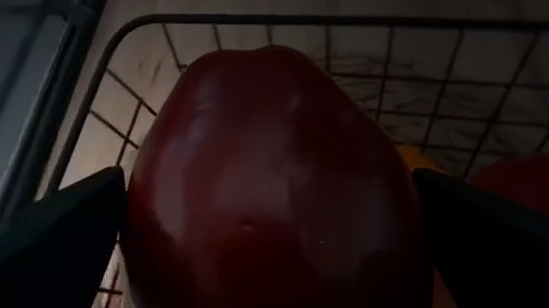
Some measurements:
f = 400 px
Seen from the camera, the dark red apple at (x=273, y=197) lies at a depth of 3.1 inches.
